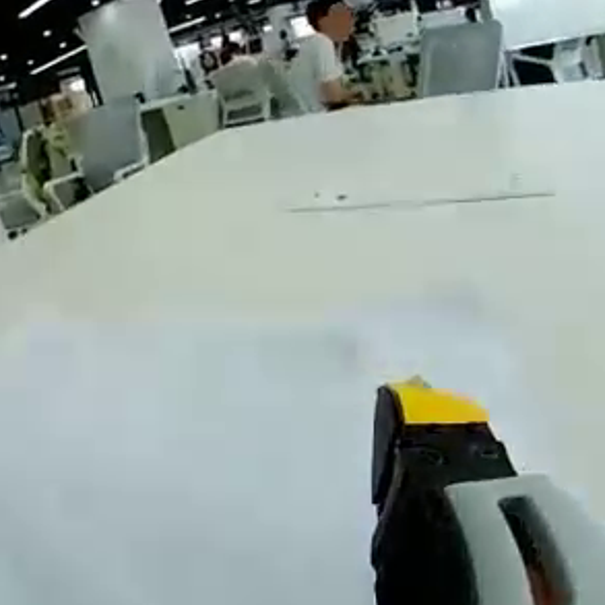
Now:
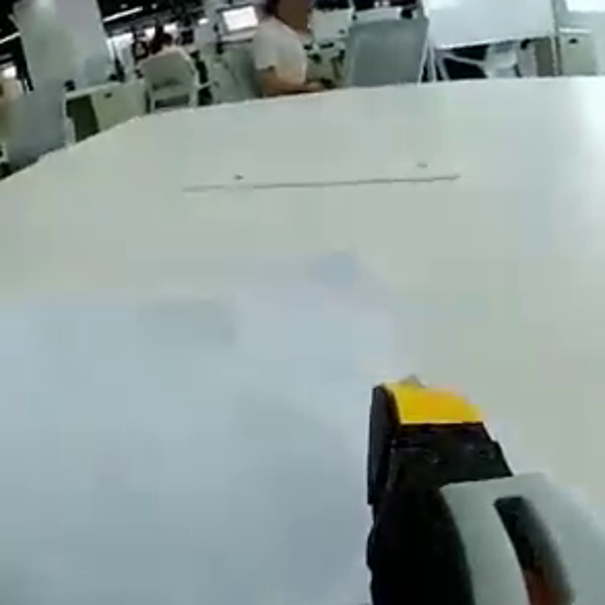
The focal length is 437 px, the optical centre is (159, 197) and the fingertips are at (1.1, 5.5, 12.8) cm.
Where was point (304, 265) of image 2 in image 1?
[406, 292]
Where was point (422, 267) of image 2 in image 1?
[519, 294]
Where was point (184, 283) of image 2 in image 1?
[290, 317]
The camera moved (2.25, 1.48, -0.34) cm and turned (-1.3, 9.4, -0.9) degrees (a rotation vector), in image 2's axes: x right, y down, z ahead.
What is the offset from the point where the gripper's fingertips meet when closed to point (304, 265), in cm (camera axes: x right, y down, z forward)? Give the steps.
Same point in image 1: (406, 292)
Lens distortion: too large to triangulate
Depth: about 27.6 cm
Right of the camera: about 9.6 cm
Down from the camera: about 4.5 cm
Offset = (right, down, depth) - fingertips = (9.6, 4.5, 27.6) - (1.1, 5.5, 12.8) = (8.5, -1.0, 14.8) cm
Between the fingers? no
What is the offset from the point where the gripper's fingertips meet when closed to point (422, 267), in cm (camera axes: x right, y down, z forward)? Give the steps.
Same point in image 1: (519, 294)
Lens distortion: too large to triangulate
Depth: about 23.1 cm
Right of the camera: about 16.2 cm
Down from the camera: about 4.3 cm
Offset = (right, down, depth) - fingertips = (16.2, 4.3, 23.1) - (1.1, 5.5, 12.8) = (15.1, -1.2, 10.3) cm
Between the fingers? no
